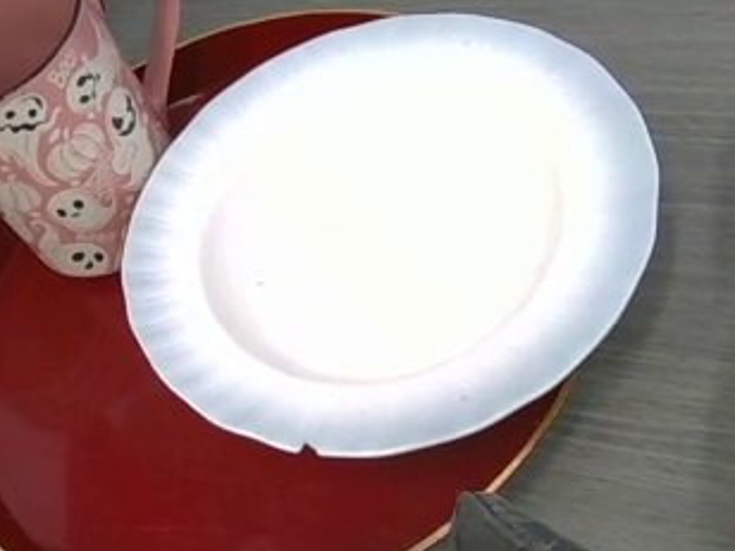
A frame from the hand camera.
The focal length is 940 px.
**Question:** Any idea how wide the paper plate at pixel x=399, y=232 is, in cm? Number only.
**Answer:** 20.4

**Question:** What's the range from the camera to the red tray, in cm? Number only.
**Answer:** 38.3

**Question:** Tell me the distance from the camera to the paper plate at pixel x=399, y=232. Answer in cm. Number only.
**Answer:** 38.4

